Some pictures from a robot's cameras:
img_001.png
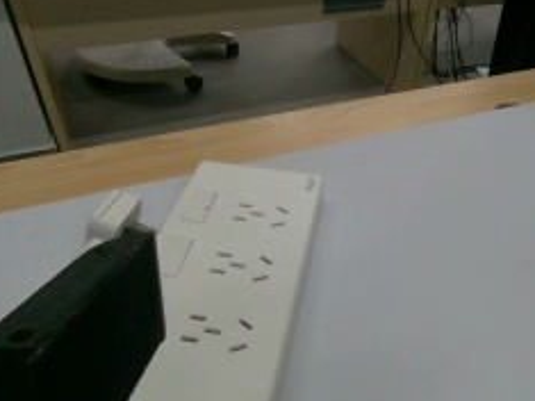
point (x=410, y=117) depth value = 0.490 meters
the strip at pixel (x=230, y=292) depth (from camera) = 0.255 meters
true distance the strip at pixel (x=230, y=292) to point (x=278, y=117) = 0.267 meters
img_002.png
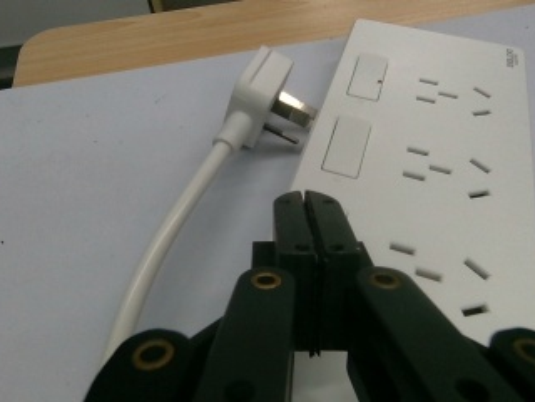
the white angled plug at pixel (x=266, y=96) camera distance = 0.148 meters
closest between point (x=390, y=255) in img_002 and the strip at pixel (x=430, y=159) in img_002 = Point (x=390, y=255) in img_002
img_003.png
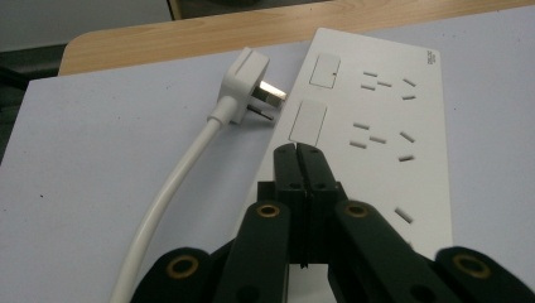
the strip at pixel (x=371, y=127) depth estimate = 0.142 meters
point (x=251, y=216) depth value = 0.069 meters
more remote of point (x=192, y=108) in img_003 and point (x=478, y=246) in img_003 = Point (x=192, y=108) in img_003
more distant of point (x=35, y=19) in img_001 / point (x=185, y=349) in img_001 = Point (x=35, y=19) in img_001
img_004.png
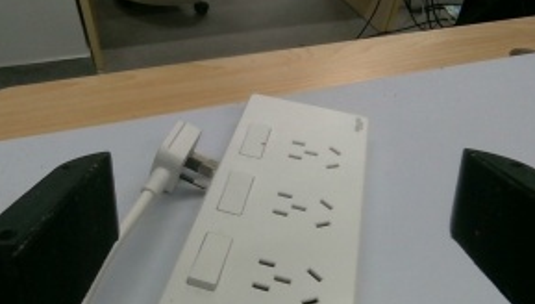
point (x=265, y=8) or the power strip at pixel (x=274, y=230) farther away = Point (x=265, y=8)
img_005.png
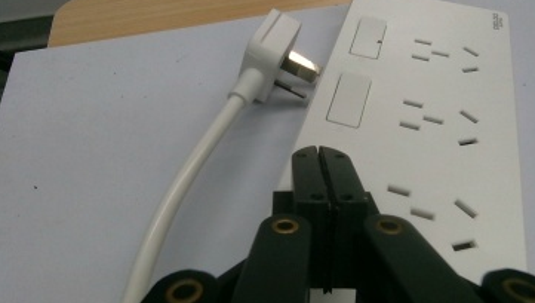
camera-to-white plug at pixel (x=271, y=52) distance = 0.146 meters
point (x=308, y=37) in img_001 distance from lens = 2.231 meters
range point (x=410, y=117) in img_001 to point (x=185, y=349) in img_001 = 0.353 meters
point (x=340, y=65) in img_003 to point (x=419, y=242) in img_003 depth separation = 0.064 meters
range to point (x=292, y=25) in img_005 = 0.156 meters
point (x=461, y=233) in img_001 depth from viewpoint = 0.324 meters
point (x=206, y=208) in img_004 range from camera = 0.216 meters
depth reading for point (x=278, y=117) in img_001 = 0.487 meters
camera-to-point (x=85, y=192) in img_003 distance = 0.146 meters
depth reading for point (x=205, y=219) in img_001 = 0.299 meters
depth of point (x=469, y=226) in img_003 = 0.139 meters
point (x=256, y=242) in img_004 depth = 0.205 meters
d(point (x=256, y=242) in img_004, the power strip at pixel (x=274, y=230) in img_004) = 0.012 meters
